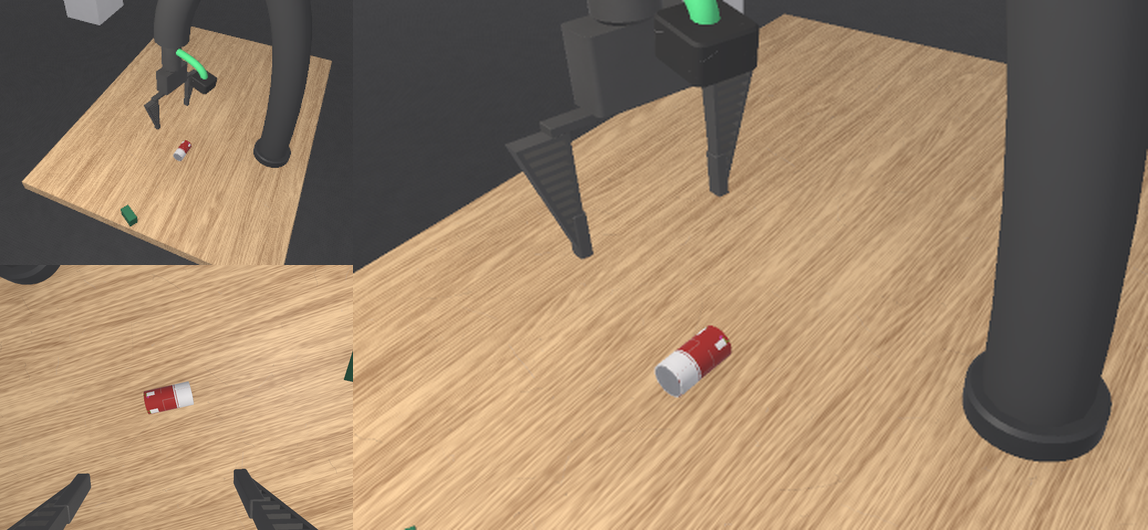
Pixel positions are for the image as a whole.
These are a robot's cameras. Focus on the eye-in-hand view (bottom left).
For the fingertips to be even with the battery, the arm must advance 8.2 cm.
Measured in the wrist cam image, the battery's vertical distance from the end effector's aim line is 3.8 cm up.
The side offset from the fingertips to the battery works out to 0.3 cm to the right.
